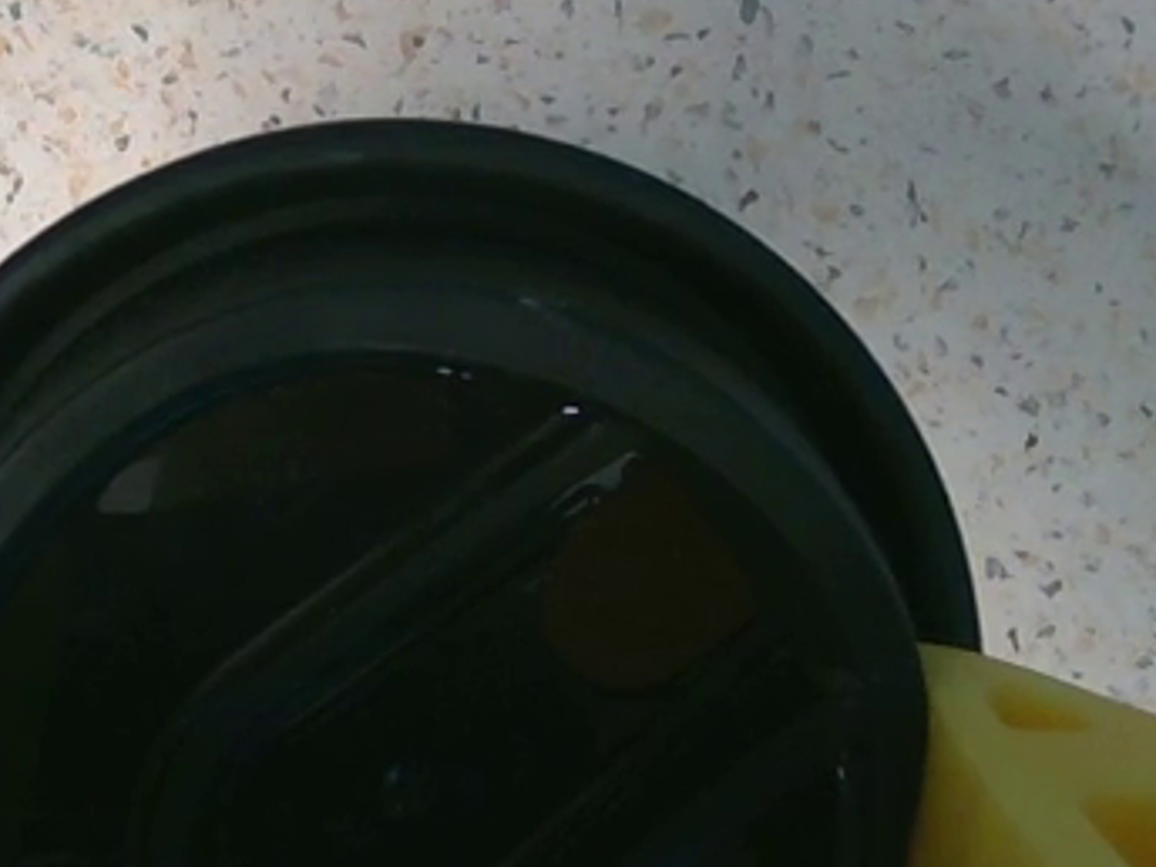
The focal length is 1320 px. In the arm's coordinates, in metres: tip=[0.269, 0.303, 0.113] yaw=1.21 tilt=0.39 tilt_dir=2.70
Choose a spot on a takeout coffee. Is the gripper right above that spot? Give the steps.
Takeout coffee: at (384, 428)
Where the gripper would land: (407, 727)
Error right in the image ≈ -0.003 m
Error up in the image ≈ 0.024 m
Image right, in the arm's axes = (cos(yaw), sin(yaw)) = (cos(1.21), sin(1.21)) = (0.353, 0.936)
Image up, in the arm's axes = (-sin(yaw), cos(yaw)) = (-0.936, 0.353)
Move = error right × image right + error up × image up = -0.003 × (0.353, 0.936) + 0.024 × (-0.936, 0.353) = (-0.024, 0.006) m
Target = tip + move = (0.269, 0.303) + (-0.024, 0.006) = (0.245, 0.309) m
Length of the move = √((-0.024)² + 0.006²) = 0.025 m
Lined up (within 0.02 m)? 0.025 ≥ 0.02, so no
